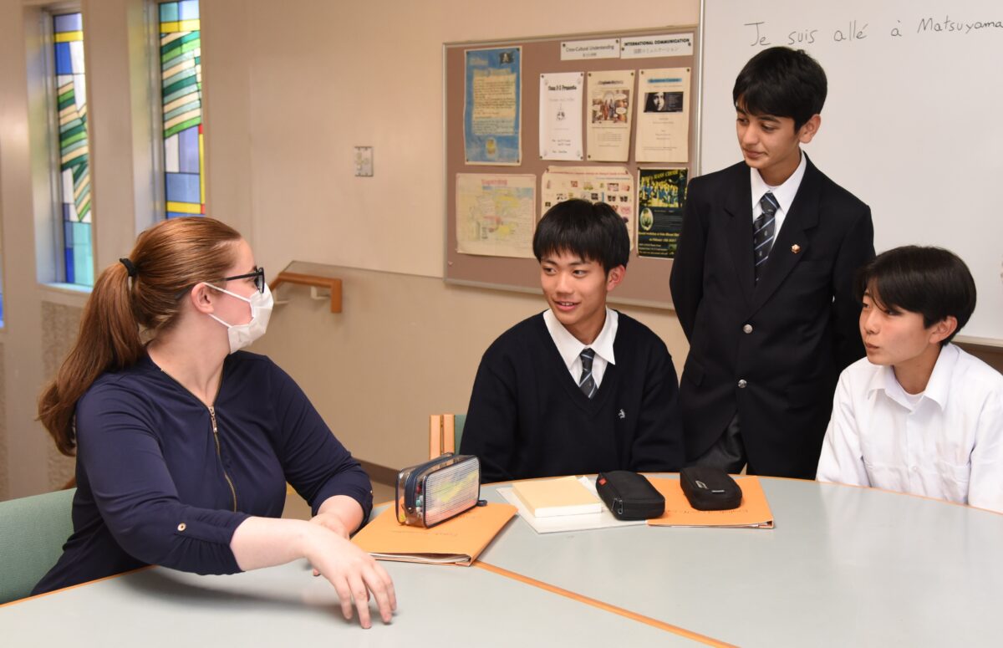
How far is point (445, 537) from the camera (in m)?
1.560
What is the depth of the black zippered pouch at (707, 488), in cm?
171.8
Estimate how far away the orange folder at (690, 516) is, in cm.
169.1
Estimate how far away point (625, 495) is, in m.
1.676
